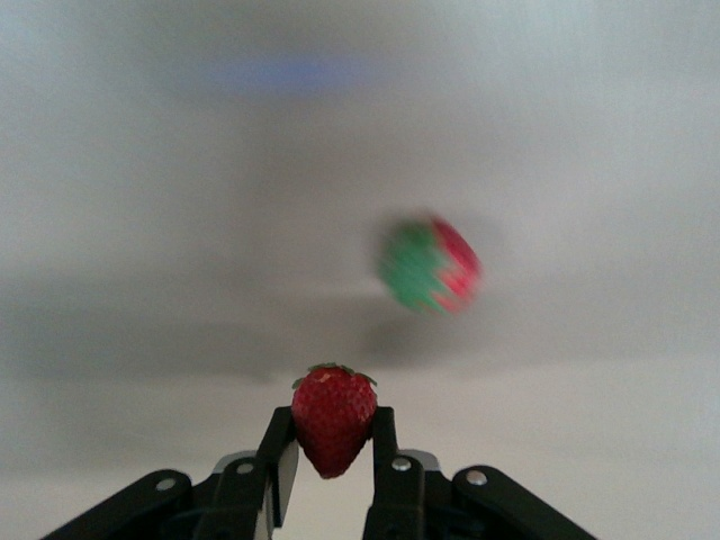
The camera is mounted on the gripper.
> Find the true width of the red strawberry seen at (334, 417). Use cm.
2.6 centimeters
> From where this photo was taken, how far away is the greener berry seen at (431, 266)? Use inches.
5.9 inches
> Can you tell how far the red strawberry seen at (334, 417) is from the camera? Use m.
0.138 meters
